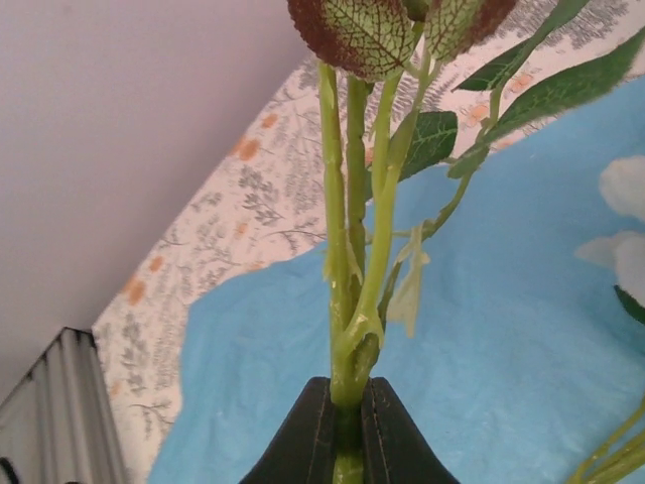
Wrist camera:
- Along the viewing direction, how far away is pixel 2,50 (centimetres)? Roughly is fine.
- Around 39 centimetres
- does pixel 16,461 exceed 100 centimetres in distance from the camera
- No
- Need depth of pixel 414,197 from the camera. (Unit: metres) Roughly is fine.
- Around 0.31 metres
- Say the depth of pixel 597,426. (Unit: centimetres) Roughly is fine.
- Around 19 centimetres
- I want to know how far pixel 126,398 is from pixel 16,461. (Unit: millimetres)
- Around 179 millimetres
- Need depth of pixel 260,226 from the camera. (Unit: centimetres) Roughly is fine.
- Around 41 centimetres
